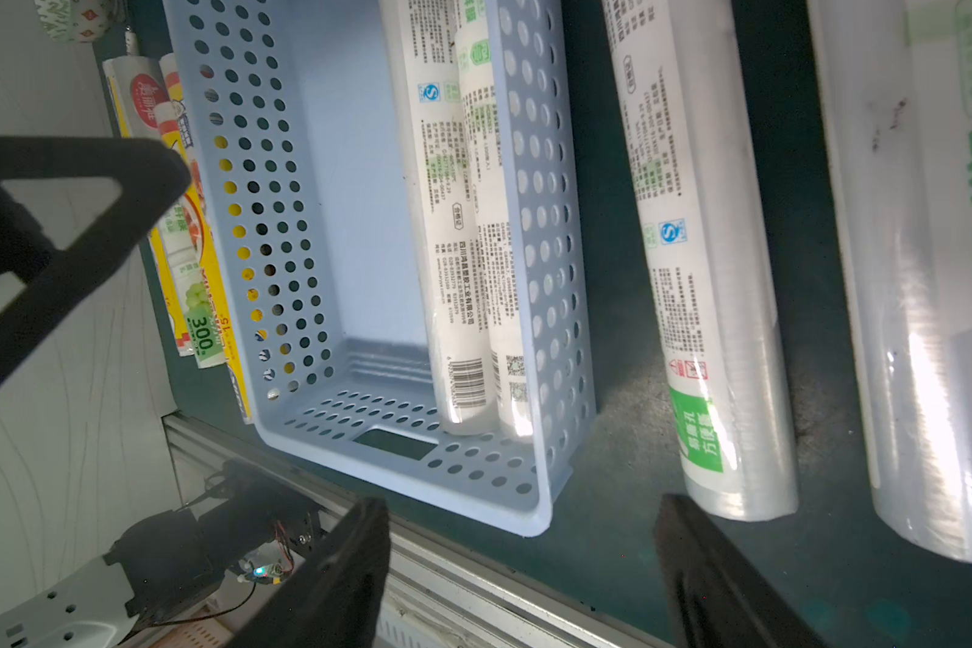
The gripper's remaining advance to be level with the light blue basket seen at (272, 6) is 30.4 centimeters.
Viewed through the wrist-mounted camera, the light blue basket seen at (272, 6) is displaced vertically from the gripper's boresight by 12.9 centimeters up.
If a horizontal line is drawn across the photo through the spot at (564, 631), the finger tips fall above it.
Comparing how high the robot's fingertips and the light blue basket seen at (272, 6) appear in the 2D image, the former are lower.
